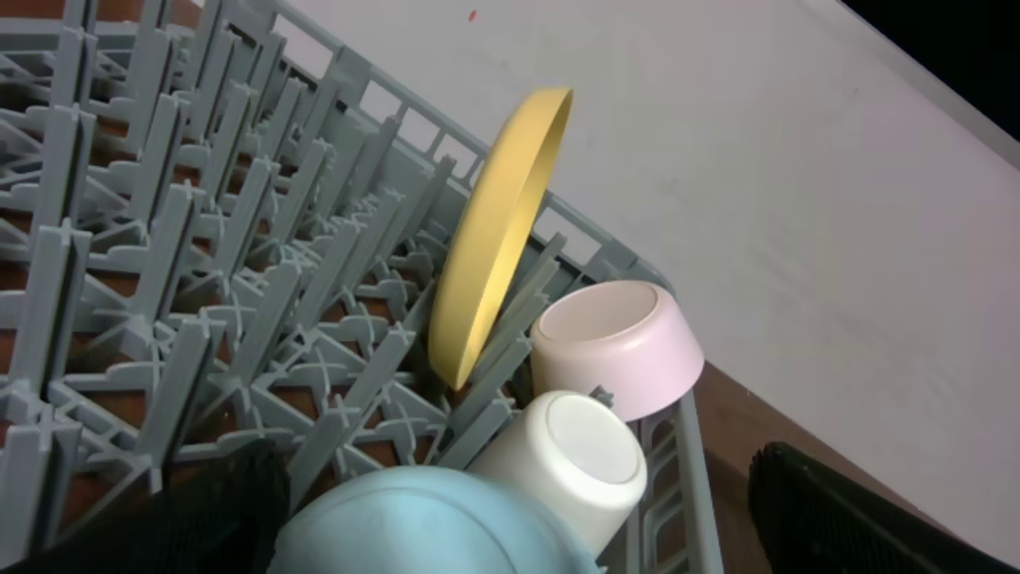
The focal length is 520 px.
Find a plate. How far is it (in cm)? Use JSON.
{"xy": [496, 231], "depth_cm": 23.3}
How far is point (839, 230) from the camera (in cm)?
56.0
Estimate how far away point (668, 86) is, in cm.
52.6
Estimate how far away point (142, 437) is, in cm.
19.9
